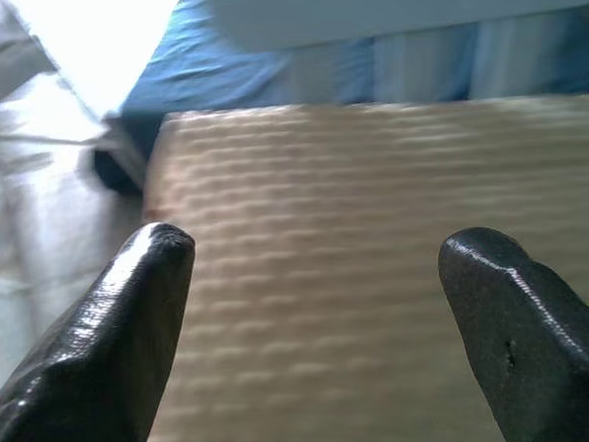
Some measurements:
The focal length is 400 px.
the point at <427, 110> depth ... 30 centimeters.
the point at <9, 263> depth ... 82 centimeters.
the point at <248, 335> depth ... 20 centimeters.
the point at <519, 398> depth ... 7 centimeters.
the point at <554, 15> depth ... 32 centimeters.
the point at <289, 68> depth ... 33 centimeters.
